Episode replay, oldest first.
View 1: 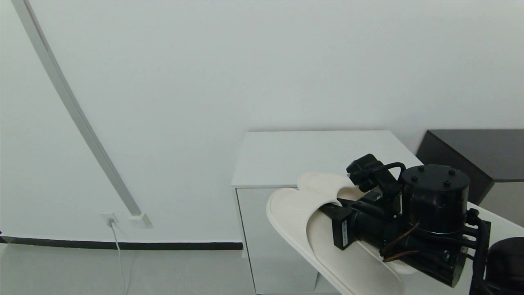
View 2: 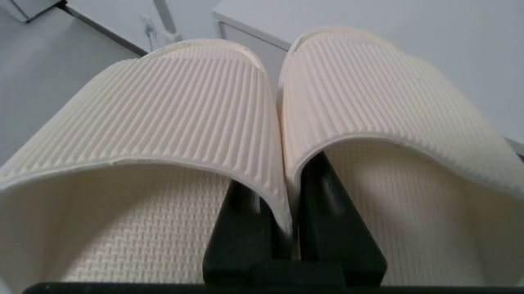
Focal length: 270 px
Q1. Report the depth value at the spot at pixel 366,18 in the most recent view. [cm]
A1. 32.6

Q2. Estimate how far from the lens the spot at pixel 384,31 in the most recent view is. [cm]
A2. 30.9

